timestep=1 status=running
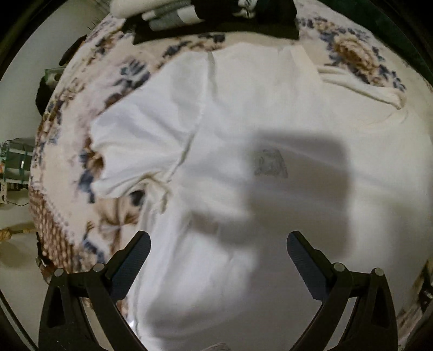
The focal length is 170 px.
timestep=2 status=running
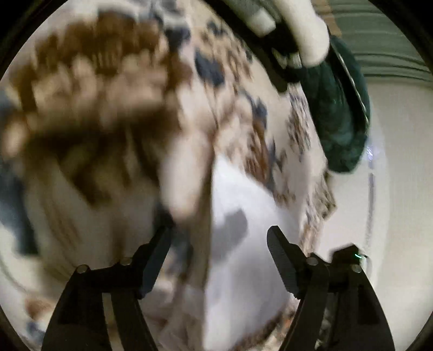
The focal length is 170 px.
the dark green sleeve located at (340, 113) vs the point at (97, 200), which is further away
dark green sleeve located at (340, 113)

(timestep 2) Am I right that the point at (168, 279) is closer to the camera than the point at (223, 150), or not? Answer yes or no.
yes

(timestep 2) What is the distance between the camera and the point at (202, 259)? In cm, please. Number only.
12.9

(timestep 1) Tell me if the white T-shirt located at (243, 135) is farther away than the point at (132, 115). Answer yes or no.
no

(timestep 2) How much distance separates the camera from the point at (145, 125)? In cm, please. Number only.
8.9

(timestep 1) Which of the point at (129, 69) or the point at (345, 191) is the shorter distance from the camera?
point at (345, 191)

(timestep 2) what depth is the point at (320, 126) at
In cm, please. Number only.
46.7

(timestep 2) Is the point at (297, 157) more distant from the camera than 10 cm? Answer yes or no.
yes

